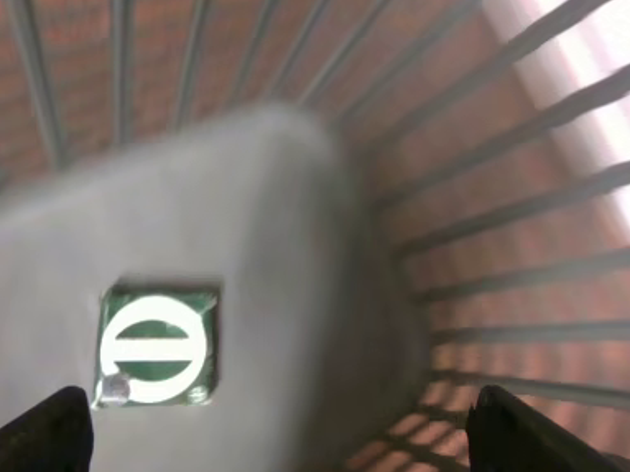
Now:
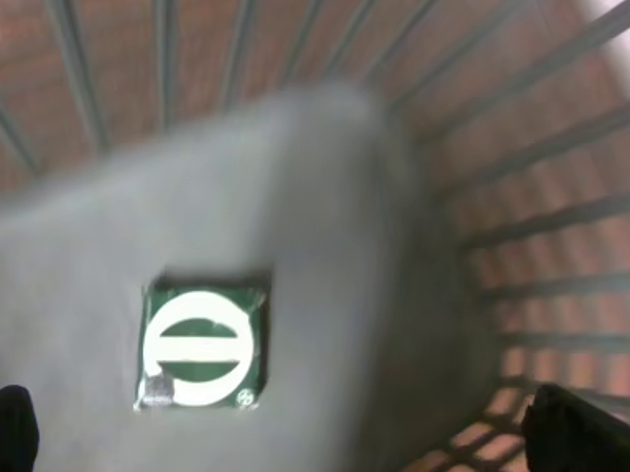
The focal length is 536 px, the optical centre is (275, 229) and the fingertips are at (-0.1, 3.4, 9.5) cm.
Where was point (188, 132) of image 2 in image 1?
[142, 150]
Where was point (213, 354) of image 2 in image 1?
[167, 354]
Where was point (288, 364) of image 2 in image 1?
[239, 362]
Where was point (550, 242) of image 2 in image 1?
[468, 245]
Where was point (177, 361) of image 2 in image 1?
[133, 361]
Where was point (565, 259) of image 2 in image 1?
[481, 259]
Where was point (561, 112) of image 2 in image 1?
[479, 127]
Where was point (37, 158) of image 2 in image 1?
out of view
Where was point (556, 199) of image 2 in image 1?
[476, 206]
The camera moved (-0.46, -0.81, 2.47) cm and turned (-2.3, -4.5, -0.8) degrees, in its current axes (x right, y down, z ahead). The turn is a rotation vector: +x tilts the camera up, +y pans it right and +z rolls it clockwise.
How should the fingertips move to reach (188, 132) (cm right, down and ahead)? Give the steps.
Same point in image 1: (142, 150)
Lens distortion: small
Without the rotation = (142, 150) rotated by (2.3, 4.5, 0.8) degrees = (186, 128)
Shift in y = 128 - 132 = -4 px, too small to triangulate
Estimated depth: about 31.0 cm
Right of the camera = (x - centre x) * depth / focal length = (188 - 275) * 31.0 / 536 = -5.0 cm
Down from the camera = (y - centre y) * depth / focal length = (132 - 229) * 31.0 / 536 = -5.6 cm
Offset = (right, down, depth) - fingertips = (-5.0, -5.6, 31.0) - (-0.1, 3.4, 9.5) = (-4.9, -9.0, 21.5) cm
Between the fingers? no
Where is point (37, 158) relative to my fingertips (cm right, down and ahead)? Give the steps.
Same point in image 1: out of view, so can't triangulate
Estimated depth: about 25.9 cm
Right of the camera = (x - centre x) * depth / focal length = (37 - 275) * 25.9 / 536 = -11.5 cm
Down from the camera = (y - centre y) * depth / focal length = (158 - 229) * 25.9 / 536 = -3.4 cm
Offset = (right, down, depth) - fingertips = (-11.5, -3.4, 25.9) - (-0.1, 3.4, 9.5) = (-11.4, -6.8, 16.4) cm
Between the fingers? no
